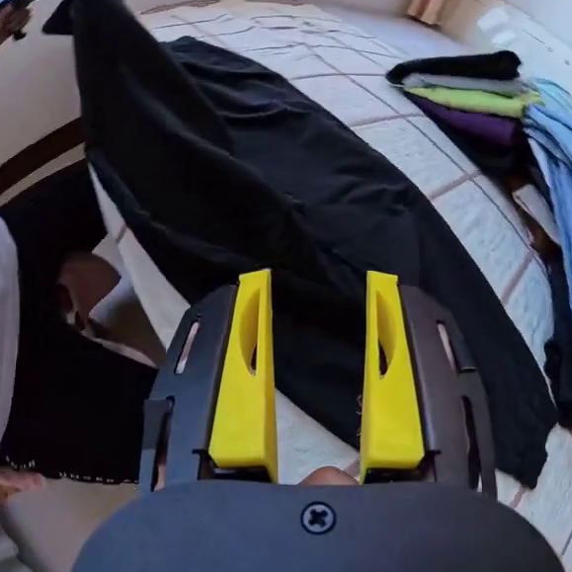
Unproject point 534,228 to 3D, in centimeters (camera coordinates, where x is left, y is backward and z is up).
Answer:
(-45.2, -37.2, 12.0)

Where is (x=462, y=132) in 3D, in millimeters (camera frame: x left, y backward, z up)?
(-346, -443, 324)

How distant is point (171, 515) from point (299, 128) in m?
0.424

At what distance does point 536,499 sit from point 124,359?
1.979 ft

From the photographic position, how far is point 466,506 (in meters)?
0.036

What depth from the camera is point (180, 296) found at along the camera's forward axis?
271 millimetres

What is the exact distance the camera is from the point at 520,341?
0.259 metres

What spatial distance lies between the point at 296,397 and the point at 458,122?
59.2 centimetres

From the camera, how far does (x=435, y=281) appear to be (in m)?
0.287

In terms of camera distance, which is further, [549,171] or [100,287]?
[100,287]

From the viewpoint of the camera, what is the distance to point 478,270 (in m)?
0.293

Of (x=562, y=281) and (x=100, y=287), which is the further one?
(x=100, y=287)

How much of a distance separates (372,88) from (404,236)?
1.465ft

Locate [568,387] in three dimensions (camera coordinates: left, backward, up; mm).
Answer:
(-375, -225, -129)

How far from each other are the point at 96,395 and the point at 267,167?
1.222 feet

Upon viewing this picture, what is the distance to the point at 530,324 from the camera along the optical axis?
299 millimetres

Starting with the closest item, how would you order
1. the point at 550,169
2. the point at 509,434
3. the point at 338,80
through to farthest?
the point at 509,434, the point at 550,169, the point at 338,80

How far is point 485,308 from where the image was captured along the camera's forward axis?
0.275 meters

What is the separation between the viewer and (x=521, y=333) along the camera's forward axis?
290 mm

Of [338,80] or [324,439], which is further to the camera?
[338,80]

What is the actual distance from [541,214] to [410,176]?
0.863 ft

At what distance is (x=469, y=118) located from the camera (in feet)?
1.367

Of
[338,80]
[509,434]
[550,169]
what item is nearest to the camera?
[509,434]
